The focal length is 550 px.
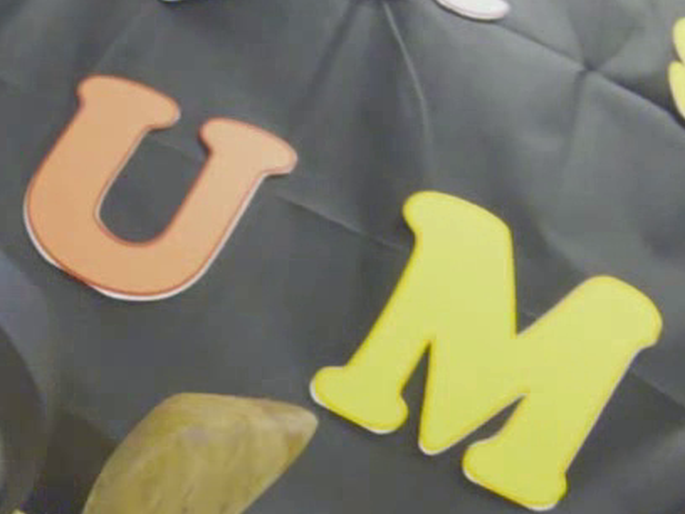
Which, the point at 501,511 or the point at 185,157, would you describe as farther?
the point at 185,157

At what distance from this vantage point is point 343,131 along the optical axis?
0.741 meters

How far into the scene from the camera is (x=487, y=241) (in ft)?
2.243

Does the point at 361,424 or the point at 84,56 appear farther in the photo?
the point at 84,56

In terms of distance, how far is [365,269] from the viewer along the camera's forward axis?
682 millimetres

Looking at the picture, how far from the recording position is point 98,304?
0.658 meters

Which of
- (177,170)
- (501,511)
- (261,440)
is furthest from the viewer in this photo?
(177,170)

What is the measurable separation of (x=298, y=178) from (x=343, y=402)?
0.318 meters

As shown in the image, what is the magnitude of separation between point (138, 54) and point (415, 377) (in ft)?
2.160

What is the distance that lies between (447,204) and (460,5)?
0.382 metres

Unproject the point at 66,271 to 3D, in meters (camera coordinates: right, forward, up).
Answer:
(-0.362, 0.667, -0.016)

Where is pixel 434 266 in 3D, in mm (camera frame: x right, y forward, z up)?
(114, 679, -9)

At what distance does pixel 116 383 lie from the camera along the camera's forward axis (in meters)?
0.631

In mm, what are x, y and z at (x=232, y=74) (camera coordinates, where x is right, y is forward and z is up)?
(-138, 773, 304)

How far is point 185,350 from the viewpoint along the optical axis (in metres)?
0.644

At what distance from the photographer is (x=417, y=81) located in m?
0.748

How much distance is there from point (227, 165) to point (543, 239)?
1.392 feet

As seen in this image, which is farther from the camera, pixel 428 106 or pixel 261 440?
pixel 428 106

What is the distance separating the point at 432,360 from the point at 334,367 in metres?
0.119

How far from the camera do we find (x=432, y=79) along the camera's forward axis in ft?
2.455

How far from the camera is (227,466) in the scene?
0.271 feet

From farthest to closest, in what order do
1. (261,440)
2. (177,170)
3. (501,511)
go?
(177,170), (501,511), (261,440)

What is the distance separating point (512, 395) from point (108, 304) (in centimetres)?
52.6
